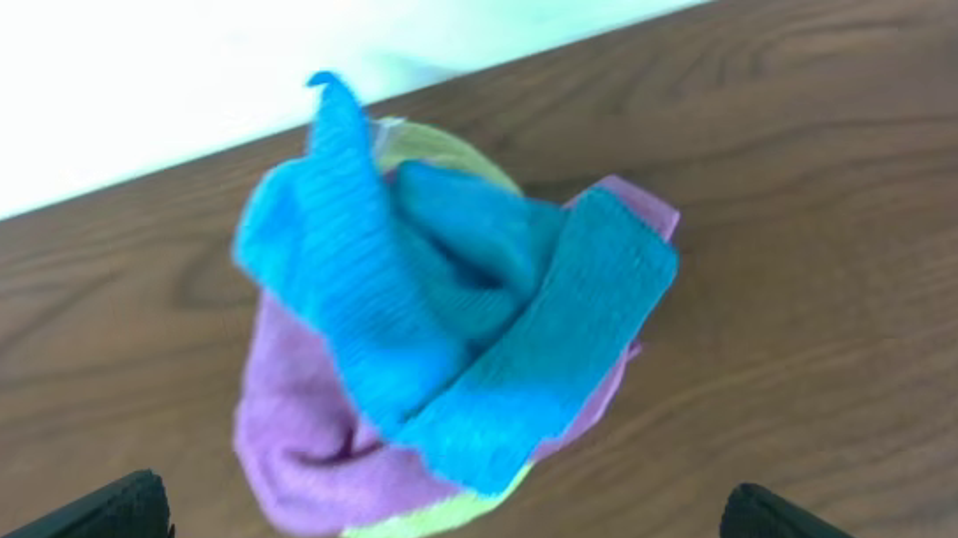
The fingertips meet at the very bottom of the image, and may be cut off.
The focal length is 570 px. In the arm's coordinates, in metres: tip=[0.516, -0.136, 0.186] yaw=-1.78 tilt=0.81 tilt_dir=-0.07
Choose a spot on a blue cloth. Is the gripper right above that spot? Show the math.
Blue cloth: pixel (475, 293)
Going straight down, the gripper lands at: (498, 533)
Offset right in the picture ≈ -0.001 m
Offset up in the picture ≈ 0.077 m
Picture right, in the arm's axes = (cos(yaw), sin(yaw)) = (cos(-1.78), sin(-1.78)) = (-0.208, -0.978)
Picture up, in the arm's axes = (-sin(yaw), cos(yaw)) = (0.978, -0.208)
Move = offset right × picture right + offset up × picture up = -0.001 × (-0.208, -0.978) + 0.077 × (0.978, -0.208) = (0.076, -0.015) m
Goal = tip + move = (0.516, -0.136) + (0.076, -0.015) = (0.592, -0.151) m
Distance to move = √(0.076² + (-0.015)²) = 0.077 m
Lined up (within 0.02 m)? 0.077 ≥ 0.02, so no
